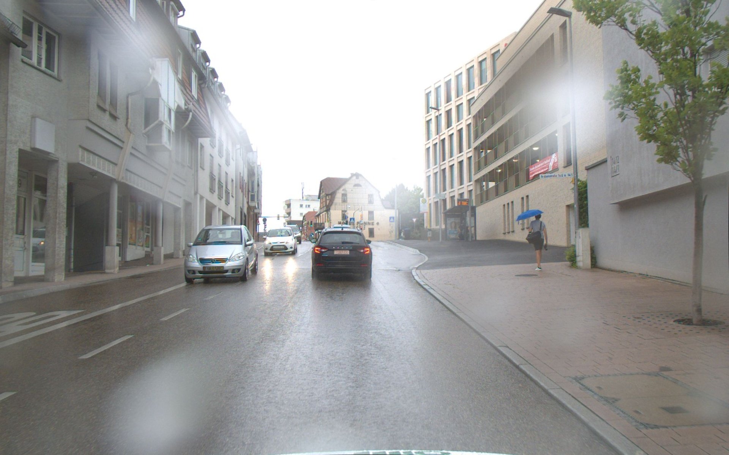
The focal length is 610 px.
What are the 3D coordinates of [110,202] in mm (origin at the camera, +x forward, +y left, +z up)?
(25746, 10933, 858)

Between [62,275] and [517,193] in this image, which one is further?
[517,193]

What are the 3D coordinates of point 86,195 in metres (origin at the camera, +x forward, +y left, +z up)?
(24.62, 11.41, 1.11)

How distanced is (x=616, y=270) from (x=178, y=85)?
61.1 feet

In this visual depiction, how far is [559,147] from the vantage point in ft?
121

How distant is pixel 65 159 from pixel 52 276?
3.30 metres

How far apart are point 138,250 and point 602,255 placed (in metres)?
21.0

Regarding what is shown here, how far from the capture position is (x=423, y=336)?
8836mm

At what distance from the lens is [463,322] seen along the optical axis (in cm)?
1006

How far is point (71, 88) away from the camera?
18.3 m

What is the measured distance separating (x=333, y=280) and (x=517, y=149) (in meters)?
30.5

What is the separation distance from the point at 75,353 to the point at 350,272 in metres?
10.2

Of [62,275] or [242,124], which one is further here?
[242,124]

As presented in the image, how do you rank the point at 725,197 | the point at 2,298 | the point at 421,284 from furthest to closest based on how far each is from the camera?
the point at 421,284
the point at 2,298
the point at 725,197

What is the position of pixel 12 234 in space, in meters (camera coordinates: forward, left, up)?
(15.69, 9.16, -0.27)

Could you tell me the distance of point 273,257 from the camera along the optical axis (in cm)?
3313

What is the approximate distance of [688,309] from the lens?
32.2 feet

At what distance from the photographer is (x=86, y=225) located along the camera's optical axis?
25.4 m

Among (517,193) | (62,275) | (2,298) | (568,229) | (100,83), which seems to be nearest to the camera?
(2,298)

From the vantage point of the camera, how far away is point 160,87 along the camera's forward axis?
2323 centimetres

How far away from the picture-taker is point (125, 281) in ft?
61.2

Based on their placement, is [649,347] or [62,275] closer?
[649,347]

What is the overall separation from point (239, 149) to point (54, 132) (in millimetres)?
32242
